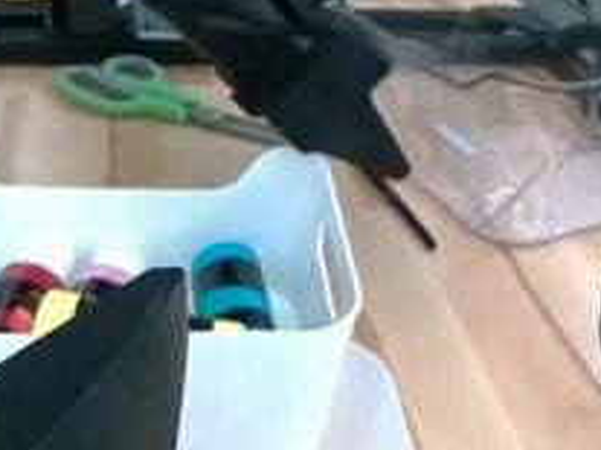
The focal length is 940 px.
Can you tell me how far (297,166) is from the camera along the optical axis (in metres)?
0.44

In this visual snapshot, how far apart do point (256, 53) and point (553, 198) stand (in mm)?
219

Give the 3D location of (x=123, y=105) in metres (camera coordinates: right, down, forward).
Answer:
(-0.117, -0.079, 0.626)

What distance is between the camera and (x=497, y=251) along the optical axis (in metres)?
0.53

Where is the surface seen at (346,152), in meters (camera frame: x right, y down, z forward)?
(0.024, -0.038, 0.487)

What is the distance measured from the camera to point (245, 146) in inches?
23.87

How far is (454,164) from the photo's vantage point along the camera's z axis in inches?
23.64

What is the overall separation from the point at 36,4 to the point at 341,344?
49.7cm

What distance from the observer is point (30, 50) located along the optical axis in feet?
2.22

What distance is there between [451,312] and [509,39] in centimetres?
34.4

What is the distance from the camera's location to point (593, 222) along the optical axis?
55.2 cm

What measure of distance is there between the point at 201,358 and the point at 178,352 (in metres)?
0.22

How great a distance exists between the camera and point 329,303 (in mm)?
407

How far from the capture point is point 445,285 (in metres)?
0.50

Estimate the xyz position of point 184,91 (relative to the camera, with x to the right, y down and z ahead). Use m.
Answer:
(-0.079, -0.092, 0.646)

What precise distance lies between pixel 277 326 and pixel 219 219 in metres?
0.06

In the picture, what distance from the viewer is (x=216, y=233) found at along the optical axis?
1.463 feet

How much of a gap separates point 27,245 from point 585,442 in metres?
0.27
